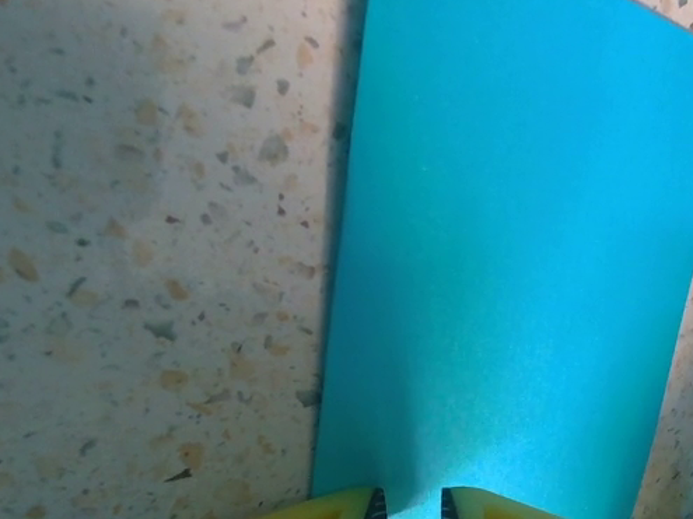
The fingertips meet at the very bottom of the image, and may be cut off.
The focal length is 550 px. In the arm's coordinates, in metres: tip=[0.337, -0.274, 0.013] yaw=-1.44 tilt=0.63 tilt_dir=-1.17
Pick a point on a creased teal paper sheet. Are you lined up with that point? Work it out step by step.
Creased teal paper sheet: at (545, 126)
Spot straight below the gripper: (397, 498)
Gap right in the image ≈ 0.028 m
Gap up in the image ≈ 0.063 m
Image right, in the arm's axes = (cos(yaw), sin(yaw)) = (cos(-1.44), sin(-1.44)) = (0.130, -0.991)
Image up, in the arm's axes = (-sin(yaw), cos(yaw)) = (0.991, 0.130)
Move = gap right × image right + gap up × image up = 0.028 × (0.130, -0.991) + 0.063 × (0.991, 0.130) = (0.066, -0.020) m
Goal = tip + move = (0.337, -0.274) + (0.066, -0.020) = (0.403, -0.294) m
Distance to move = √(0.066² + (-0.020)²) = 0.069 m
Lined up (within 0.02 m)? 0.069 ≥ 0.02, so no
